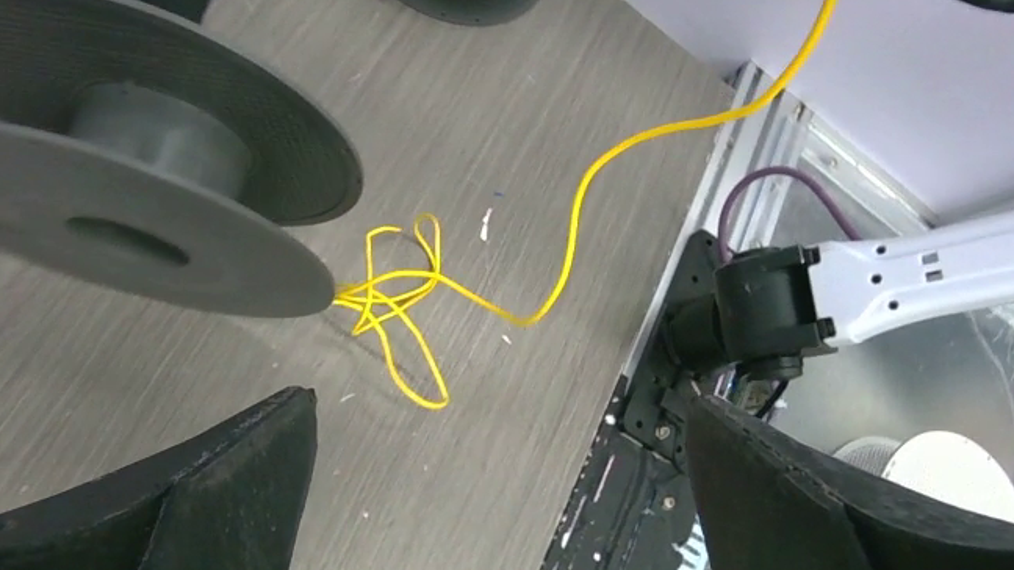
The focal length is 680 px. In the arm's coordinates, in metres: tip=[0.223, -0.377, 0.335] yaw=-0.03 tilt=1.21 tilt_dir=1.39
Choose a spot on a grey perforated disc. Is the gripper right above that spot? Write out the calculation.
Grey perforated disc: at (38, 36)
Spot straight below the gripper: (312, 489)
Offset right in the image ≈ -0.148 m
Offset up in the image ≈ 0.171 m
Image right, in the arm's axes = (cos(yaw), sin(yaw)) = (cos(-0.03), sin(-0.03)) = (1.000, -0.030)
Image up, in the arm's axes = (-sin(yaw), cos(yaw)) = (0.030, 1.000)
Move = offset right * image right + offset up * image up = -0.148 * (1.000, -0.030) + 0.171 * (0.030, 1.000) = (-0.143, 0.175) m
Goal = tip + move = (0.223, -0.377) + (-0.143, 0.175) = (0.080, -0.202) m
Distance to move = sqrt((-0.143)^2 + 0.175^2) = 0.226 m
Lined up (within 0.02 m)? 0.226 >= 0.02, so no
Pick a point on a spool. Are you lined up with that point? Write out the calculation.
Spool: at (74, 191)
Spot straight below the gripper: (312, 489)
Offset right in the image ≈ -0.123 m
Offset up in the image ≈ 0.102 m
Image right, in the arm's axes = (cos(yaw), sin(yaw)) = (cos(-0.03), sin(-0.03)) = (1.000, -0.030)
Image up, in the arm's axes = (-sin(yaw), cos(yaw)) = (0.030, 1.000)
Move = offset right * image right + offset up * image up = -0.123 * (1.000, -0.030) + 0.102 * (0.030, 1.000) = (-0.120, 0.106) m
Goal = tip + move = (0.223, -0.377) + (-0.120, 0.106) = (0.103, -0.271) m
Distance to move = sqrt((-0.120)^2 + 0.106^2) = 0.160 m
Lined up (within 0.02 m)? 0.160 >= 0.02, so no
